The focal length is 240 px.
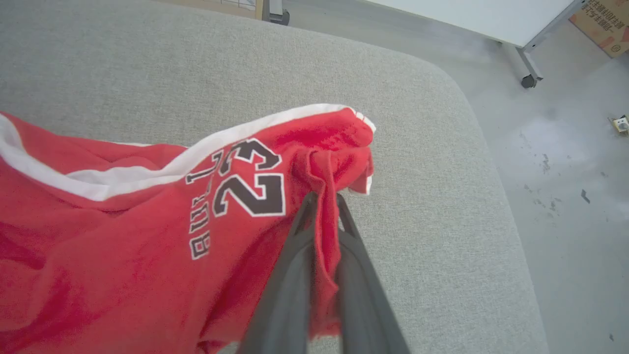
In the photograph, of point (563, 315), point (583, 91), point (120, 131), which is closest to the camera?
point (120, 131)

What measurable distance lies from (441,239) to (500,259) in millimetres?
73

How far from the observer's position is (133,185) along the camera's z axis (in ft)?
0.54

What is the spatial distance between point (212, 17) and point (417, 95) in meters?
0.27

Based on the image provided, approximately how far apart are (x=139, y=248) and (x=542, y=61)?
188.6 cm

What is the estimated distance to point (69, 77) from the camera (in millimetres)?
195

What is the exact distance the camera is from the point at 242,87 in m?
0.24

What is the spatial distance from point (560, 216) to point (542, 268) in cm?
22.4

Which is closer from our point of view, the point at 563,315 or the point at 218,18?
the point at 218,18

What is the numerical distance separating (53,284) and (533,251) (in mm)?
960

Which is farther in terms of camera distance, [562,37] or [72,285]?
[562,37]

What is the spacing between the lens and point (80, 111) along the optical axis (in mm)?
185

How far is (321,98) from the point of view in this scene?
0.26 meters

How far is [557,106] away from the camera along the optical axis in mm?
1110

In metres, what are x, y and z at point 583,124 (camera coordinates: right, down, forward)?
(1.298, -0.253, 1.128)

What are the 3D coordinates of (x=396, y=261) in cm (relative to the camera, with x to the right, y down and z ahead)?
(7.0, 7.4, 20.9)

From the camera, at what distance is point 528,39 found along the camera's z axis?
1.00 meters

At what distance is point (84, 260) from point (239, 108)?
6.19 inches

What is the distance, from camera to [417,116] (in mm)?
301

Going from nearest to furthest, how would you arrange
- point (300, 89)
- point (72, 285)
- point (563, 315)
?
point (72, 285), point (300, 89), point (563, 315)

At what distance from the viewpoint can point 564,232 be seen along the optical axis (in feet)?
2.42

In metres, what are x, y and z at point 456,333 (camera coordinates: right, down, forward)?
(0.117, 0.130, 0.198)

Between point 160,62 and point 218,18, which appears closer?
point 160,62
